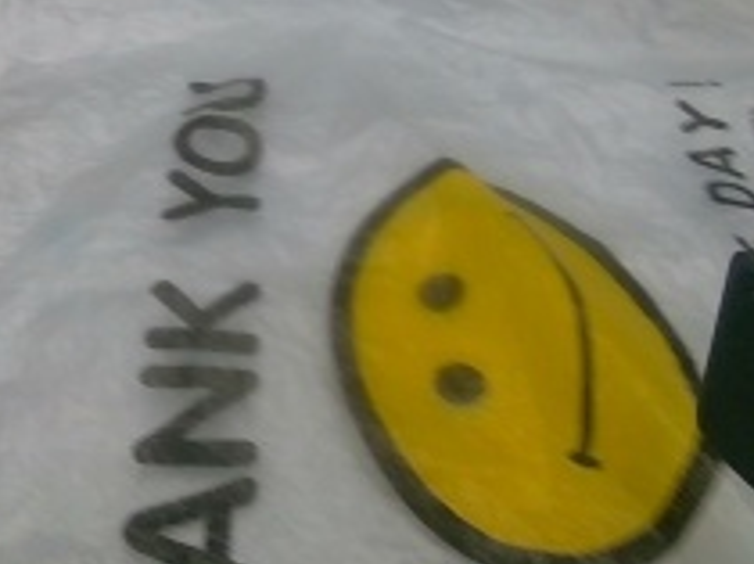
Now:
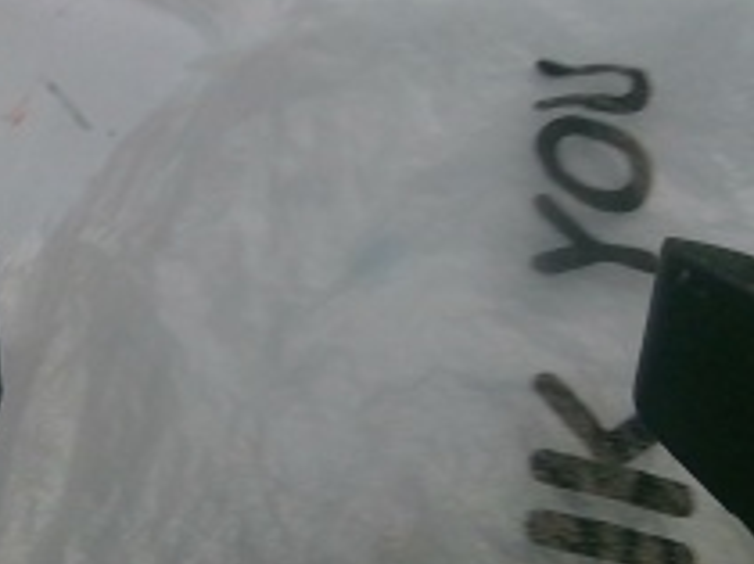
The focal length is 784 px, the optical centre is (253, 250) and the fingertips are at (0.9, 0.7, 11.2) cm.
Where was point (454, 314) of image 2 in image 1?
[100, 255]
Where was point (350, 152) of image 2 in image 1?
[34, 162]
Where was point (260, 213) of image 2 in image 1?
out of view
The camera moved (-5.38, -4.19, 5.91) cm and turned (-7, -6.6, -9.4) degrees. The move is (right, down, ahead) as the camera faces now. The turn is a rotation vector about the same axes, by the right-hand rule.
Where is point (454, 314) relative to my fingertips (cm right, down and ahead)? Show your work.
Match in image 1: (100, 255)
Lens distortion: small
With the camera's turn undone = (100, 255) rotated by (7, 6.6, 9.4) degrees = (200, 142)
Disparity in x = 200 - 454 = -254 px
Pixels from centre = 200 - 253 = -53 px
Depth = (focal length * move right - pixels from centre * move ahead) / disparity = (784 * (-5.38) - (-53) * 5.91) / (-254) = (-4217.92 - (-313.23)) / (-254) = -3904.69 / (-254) = 15.4 cm
Right of the camera = (x - centre x) * depth / focal length = (454 - 253) * 15.4 / 784 = 3.9 cm
Down from the camera = (y - centre y) * depth / focal length = (314 - 250) * 15.4 / 784 = 1.3 cm
From the fingertips = (right, down, depth) - fingertips = (3.9, 1.3, 15.4) - (0.9, 0.7, 11.2) = (3.0, 0.6, 4.2) cm
Would the fingertips close on that exact spot? no
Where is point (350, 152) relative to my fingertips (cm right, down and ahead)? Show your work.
Match in image 1: (34, 162)
Lens distortion: small
With the camera's turn undone = (34, 162) rotated by (7, 6.6, 9.4) degrees = (149, 39)
Disparity in x = 149 - 350 = -201 px
Pixels from centre = 149 - 253 = -104 px
Depth = (focal length * move right - pixels from centre * move ahead) / disparity = (784 * (-5.38) - (-104) * 5.91) / (-201) = (-4217.92 - (-614.64)) / (-201) = -3603.28 / (-201) = 17.9 cm
Right of the camera = (x - centre x) * depth / focal length = (350 - 253) * 17.9 / 784 = 2.2 cm
Down from the camera = (y - centre y) * depth / focal length = (152 - 250) * 17.9 / 784 = -2.2 cm
From the fingertips = (right, down, depth) - fingertips = (2.2, -2.2, 17.9) - (0.9, 0.7, 11.2) = (1.3, -2.9, 6.7) cm
Would the fingertips close on that exact spot? no
